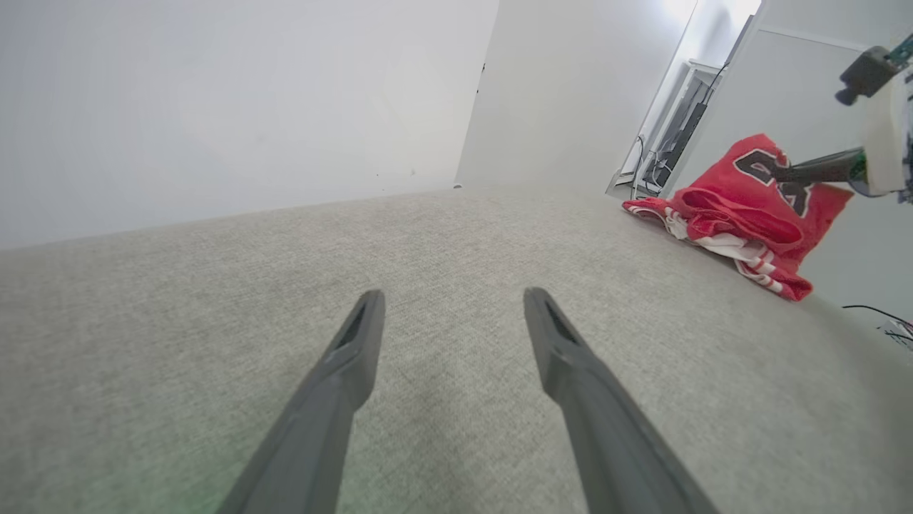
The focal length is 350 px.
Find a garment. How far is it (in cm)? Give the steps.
Position in the image: (759, 220)
Opposite edges: (714, 252), (774, 144)
Size in pixels = sqrt((774 - 714)^2 + (252 - 144)^2) = 124 px
Physical size ≈ 11.8 cm
Depth = focal length * physical size / size in pixels = 350 * 11.8 / 124 = 33.3 cm
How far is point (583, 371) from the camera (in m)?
0.068
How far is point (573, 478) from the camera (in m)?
0.111
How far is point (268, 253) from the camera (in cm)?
18.8
